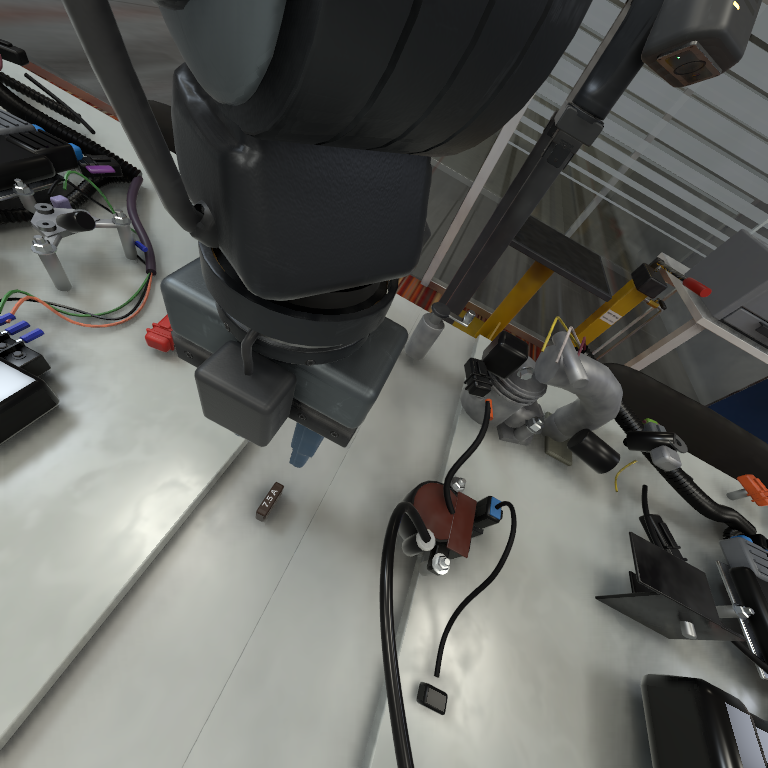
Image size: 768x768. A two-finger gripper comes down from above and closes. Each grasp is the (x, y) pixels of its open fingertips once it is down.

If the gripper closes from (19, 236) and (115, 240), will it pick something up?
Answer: Yes

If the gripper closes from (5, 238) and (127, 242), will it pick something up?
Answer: Yes

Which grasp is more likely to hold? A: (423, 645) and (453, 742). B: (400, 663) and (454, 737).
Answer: B

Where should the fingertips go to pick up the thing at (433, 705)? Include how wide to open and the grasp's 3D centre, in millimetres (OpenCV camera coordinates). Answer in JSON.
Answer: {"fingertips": [[422, 729], [434, 666]], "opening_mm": 35, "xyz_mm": [32, 227, 229]}

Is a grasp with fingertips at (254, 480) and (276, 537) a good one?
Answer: Yes

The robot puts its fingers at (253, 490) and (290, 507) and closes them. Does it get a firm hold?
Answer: Yes

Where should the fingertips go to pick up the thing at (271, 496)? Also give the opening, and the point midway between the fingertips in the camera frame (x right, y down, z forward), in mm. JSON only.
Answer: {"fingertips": [[253, 495], [284, 513]], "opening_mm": 31, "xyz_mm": [-101, 106, 277]}

